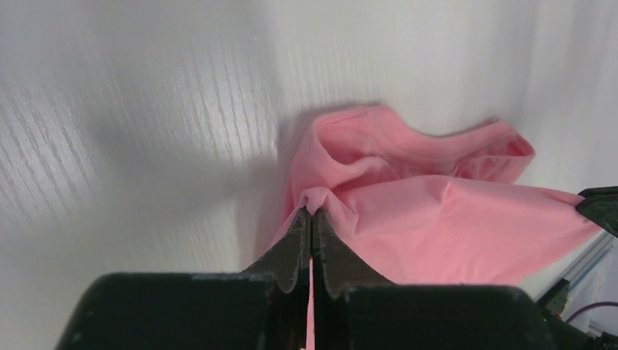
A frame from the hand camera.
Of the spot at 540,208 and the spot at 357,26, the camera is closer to the spot at 357,26.
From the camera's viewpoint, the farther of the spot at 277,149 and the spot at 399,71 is the spot at 399,71.
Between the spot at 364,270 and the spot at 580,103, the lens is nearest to the spot at 364,270.
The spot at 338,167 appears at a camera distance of 168 mm.
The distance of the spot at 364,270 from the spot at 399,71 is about 149 mm.
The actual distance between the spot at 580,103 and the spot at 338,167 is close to 345 mm.
